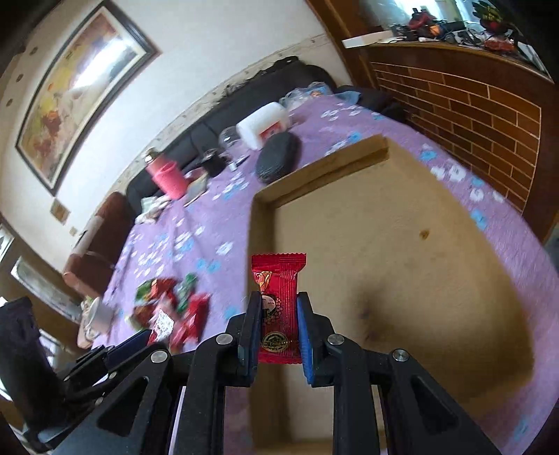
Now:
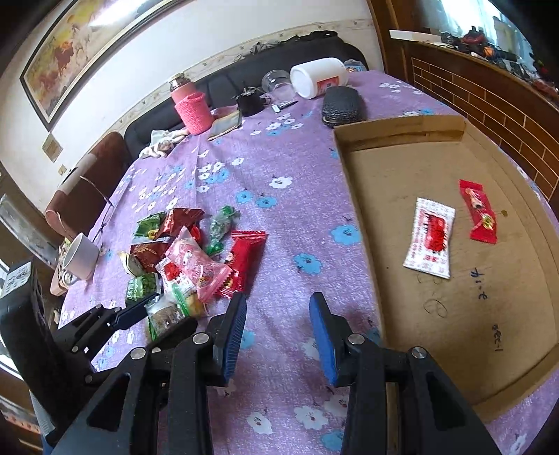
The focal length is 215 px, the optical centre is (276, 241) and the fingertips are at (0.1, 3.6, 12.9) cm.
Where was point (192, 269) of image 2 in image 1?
[166, 325]
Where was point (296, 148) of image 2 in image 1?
[239, 212]
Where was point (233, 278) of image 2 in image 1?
[189, 329]
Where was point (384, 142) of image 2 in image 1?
[304, 190]
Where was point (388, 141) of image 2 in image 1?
[310, 187]
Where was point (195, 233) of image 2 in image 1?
[170, 296]
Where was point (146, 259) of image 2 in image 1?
[143, 317]
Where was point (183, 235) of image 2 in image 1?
[162, 299]
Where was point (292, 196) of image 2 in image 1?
[231, 259]
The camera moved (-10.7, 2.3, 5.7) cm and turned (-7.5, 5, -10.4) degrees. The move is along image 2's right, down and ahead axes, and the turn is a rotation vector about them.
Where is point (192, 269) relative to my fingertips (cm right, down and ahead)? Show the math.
Match in image 1: (166, 325)
Lens distortion: too large to triangulate
Estimated depth ≈ 18.6 cm
Right of the camera ≈ -7.7 cm
Down from the camera ≈ 2.6 cm
Offset = (right, down, depth) − fingertips = (-7.7, 2.6, 18.6) − (0.1, 3.6, 12.9) = (-7.8, -1.0, 5.7) cm
Between the fingers? no
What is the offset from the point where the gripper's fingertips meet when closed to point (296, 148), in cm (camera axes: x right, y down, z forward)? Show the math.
Match in image 1: (239, 212)
Lens distortion: small
Without the rotation = (239, 212) rotated by (7.5, -5, 10.4) degrees = (227, 174)
Parallax in x = 227 − 296 = -69 px
Pixels from centre = 227 − 276 = -49 px
Depth = (focal length × move right − pixels from centre × move ahead) / parallax = (215 × (-10.7) − (-49) × 5.7) / (-69) = (-2300.5 − (-279.3)) / (-69) = -2021.2 / (-69) = 29.3 cm
Right of the camera ≈ 3.0 cm
Down from the camera ≈ -13.6 cm
Offset = (right, down, depth) − fingertips = (3.0, -13.6, 29.3) − (0.1, 3.6, 12.9) = (2.9, -17.2, 16.4) cm
Between the fingers? no
